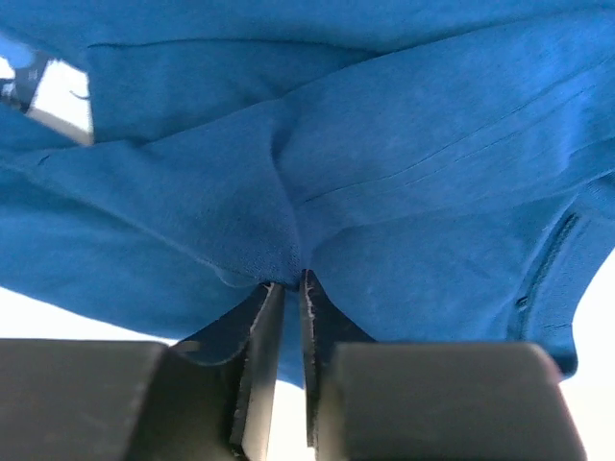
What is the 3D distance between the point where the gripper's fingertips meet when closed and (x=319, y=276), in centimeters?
1.7

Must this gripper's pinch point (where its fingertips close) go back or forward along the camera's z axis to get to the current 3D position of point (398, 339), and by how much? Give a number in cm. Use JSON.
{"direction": "forward", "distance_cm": 2.7}

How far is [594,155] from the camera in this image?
0.137m

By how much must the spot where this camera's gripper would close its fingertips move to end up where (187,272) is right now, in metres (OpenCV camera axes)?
(-0.045, -0.001, 0.010)

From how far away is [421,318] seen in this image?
17.2 centimetres

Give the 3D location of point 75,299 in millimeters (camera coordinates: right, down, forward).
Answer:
(-103, 28, 165)

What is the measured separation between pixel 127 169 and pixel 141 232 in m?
0.029

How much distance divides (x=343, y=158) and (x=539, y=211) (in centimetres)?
9.0

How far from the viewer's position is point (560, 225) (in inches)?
6.37

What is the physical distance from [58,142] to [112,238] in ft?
0.141

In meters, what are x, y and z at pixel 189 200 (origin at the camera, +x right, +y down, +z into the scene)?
(-0.042, -0.013, 0.133)

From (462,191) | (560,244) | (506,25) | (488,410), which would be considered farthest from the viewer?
(560,244)

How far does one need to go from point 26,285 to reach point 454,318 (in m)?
0.191

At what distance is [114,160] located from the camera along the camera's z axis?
133 millimetres

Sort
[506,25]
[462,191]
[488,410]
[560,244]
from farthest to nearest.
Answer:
[560,244] > [462,191] > [506,25] > [488,410]

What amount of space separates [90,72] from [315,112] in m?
0.083

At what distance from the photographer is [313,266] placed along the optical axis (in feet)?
0.527

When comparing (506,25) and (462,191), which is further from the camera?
(462,191)

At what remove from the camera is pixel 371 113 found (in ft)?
0.421

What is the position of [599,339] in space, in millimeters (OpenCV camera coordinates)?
(147, 52, 188)

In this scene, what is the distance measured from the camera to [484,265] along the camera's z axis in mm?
166

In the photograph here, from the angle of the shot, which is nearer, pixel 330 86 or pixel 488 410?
pixel 488 410

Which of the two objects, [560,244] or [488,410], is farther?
[560,244]

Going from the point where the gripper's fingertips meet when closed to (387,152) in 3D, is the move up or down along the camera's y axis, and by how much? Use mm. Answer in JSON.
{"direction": "up", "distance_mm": 46}

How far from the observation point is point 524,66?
4.80 inches

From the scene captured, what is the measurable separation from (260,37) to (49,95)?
0.285 ft

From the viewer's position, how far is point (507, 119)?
128 mm
